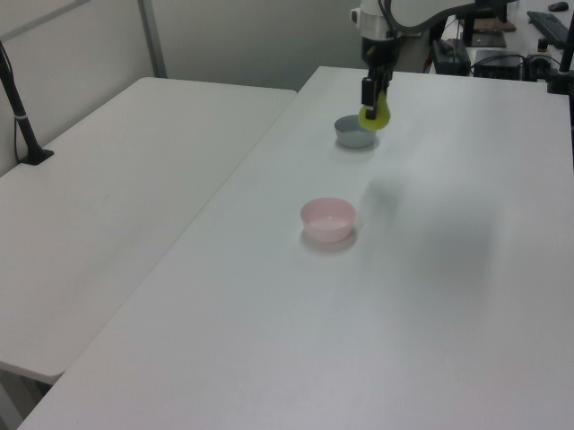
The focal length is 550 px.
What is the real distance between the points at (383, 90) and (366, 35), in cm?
17.0
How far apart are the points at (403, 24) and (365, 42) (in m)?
0.166
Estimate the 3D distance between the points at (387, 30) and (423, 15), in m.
0.145
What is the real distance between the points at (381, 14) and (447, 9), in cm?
16.5
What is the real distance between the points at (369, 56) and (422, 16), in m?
0.199
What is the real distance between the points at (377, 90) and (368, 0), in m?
0.184
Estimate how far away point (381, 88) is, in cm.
113.8
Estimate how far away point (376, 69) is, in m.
1.109
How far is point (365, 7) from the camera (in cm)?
104.5
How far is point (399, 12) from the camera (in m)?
0.921
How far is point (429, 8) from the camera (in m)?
0.900
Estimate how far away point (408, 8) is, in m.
0.909
